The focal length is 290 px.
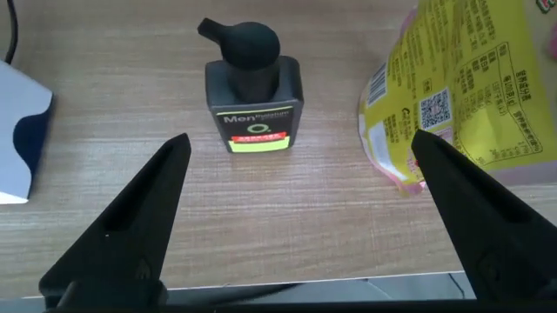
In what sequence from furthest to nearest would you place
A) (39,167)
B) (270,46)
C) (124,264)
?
(39,167)
(270,46)
(124,264)

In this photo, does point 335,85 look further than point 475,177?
Yes

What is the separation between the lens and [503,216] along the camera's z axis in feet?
0.26

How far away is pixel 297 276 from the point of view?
26.7 centimetres

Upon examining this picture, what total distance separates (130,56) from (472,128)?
0.33 meters

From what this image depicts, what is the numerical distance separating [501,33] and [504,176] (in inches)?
2.97

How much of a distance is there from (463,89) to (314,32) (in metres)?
0.21

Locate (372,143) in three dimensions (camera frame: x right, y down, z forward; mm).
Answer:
(91, -11, 271)

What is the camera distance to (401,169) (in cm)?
23.8

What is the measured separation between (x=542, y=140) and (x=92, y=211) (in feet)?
1.09

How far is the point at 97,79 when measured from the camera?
0.30 m

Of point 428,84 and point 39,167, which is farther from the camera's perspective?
point 39,167

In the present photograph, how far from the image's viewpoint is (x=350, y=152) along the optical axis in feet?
1.00

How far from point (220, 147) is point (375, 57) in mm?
204

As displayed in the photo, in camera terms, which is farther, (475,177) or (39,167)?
(39,167)

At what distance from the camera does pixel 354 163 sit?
0.992 ft

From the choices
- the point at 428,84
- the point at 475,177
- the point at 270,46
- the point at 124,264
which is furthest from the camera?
the point at 428,84

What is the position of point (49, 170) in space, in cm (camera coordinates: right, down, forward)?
(-22.1, 1.5, 27.2)

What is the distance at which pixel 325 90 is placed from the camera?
31.9 cm

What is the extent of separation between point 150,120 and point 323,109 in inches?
7.30

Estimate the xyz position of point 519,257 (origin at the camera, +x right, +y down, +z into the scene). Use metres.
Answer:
(0.058, 0.025, 0.067)

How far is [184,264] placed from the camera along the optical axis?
261 mm

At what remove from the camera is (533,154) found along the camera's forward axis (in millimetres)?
135
